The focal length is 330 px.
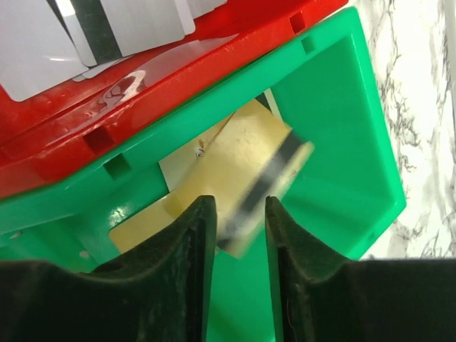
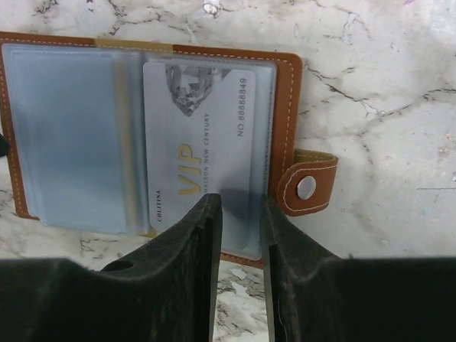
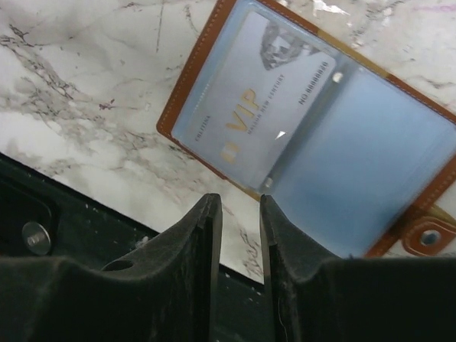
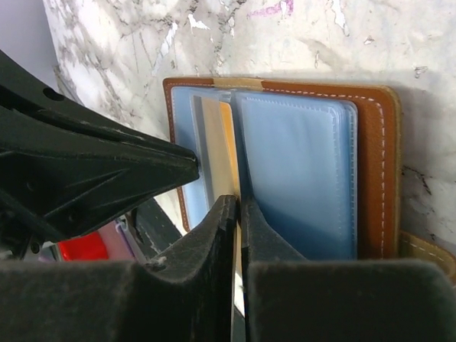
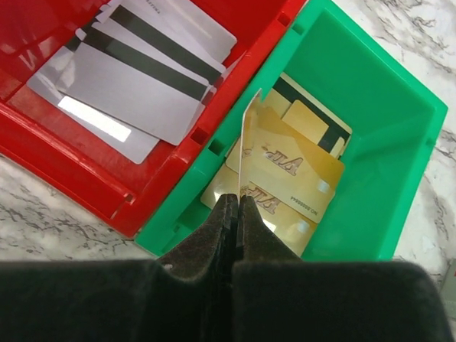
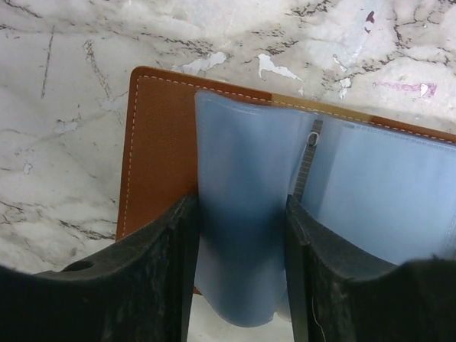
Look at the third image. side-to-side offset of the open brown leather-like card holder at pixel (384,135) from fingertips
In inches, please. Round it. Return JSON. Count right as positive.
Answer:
{"right_in": 3}
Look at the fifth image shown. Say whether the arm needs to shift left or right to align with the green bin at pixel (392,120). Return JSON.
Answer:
{"value": "right"}
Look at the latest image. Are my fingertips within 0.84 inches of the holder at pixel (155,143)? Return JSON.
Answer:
{"value": false}
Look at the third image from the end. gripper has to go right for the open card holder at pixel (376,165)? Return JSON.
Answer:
{"value": true}
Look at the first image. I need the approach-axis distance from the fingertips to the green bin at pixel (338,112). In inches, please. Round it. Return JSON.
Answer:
{"value_in": 2}
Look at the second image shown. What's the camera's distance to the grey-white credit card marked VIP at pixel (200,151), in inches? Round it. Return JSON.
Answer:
{"value_in": 6}
